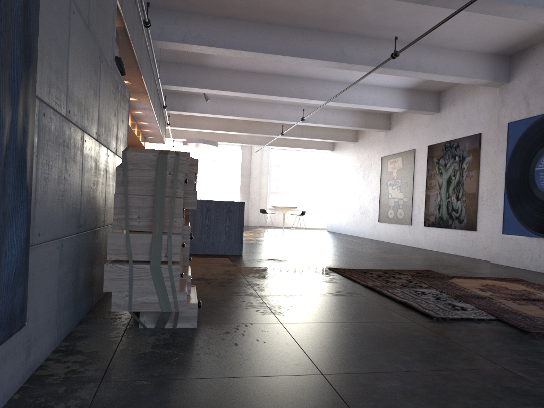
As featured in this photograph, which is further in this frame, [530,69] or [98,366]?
[530,69]

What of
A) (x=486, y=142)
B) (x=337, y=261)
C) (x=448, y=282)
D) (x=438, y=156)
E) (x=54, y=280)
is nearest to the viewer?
(x=54, y=280)

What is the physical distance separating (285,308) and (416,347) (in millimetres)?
1333

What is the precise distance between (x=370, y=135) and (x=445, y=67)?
7573 mm

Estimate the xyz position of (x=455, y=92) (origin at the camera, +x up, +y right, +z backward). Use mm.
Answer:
(2883, 3875, -11155)

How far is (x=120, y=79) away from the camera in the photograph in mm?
4778

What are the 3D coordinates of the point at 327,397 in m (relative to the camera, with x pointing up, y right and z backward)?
(-0.85, 0.17, -2.19)

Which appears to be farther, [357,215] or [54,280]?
[357,215]

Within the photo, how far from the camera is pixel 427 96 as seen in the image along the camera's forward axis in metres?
11.8

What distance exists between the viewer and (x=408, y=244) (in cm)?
1313

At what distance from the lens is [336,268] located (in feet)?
23.1

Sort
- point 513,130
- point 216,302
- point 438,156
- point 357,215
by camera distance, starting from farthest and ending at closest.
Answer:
point 357,215 → point 438,156 → point 513,130 → point 216,302

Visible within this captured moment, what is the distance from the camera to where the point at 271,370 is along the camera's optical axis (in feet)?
8.27

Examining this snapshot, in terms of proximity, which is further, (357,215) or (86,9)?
(357,215)

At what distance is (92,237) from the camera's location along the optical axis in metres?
3.68

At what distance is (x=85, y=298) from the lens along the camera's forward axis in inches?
138

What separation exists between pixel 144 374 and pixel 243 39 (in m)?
6.63

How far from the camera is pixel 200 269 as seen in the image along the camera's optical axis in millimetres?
6364

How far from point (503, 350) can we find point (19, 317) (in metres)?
2.82

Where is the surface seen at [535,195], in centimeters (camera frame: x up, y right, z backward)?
(32, 421, -813)

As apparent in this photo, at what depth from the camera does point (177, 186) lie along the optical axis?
11.0 feet

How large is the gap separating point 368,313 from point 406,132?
10.4 meters

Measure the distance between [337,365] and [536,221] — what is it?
22.2 feet
